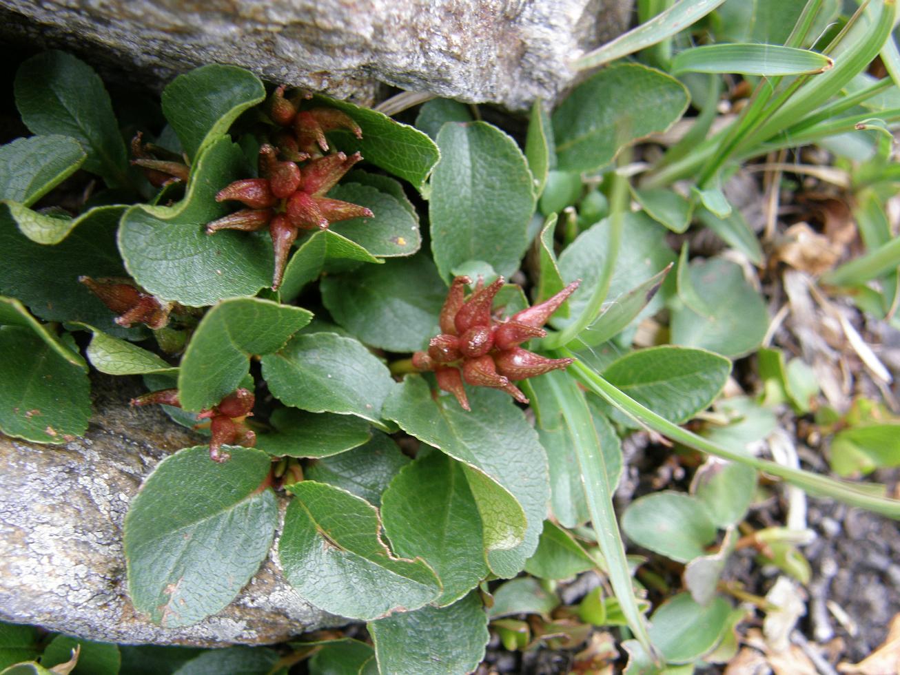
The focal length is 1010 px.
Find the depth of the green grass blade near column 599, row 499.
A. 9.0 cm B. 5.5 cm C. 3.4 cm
A
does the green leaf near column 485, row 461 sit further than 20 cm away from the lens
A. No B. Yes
A
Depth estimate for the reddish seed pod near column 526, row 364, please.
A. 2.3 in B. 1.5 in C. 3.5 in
C
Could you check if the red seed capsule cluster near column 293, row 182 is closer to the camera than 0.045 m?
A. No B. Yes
A
